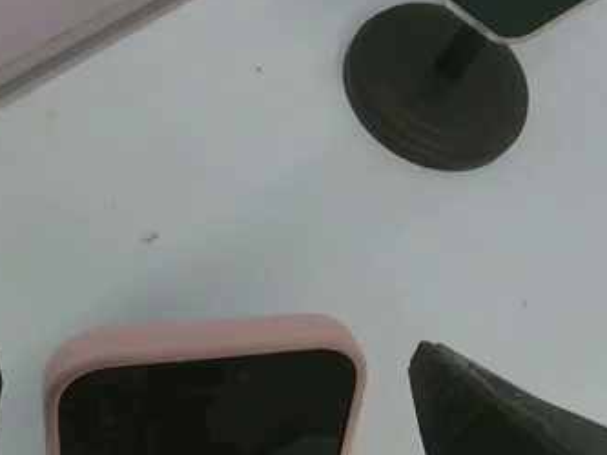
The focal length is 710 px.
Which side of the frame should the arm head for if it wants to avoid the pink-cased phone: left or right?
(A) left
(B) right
(B)
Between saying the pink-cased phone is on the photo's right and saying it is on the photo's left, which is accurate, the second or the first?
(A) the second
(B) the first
(A)
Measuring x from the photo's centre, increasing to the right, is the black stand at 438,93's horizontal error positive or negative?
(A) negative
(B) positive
(B)
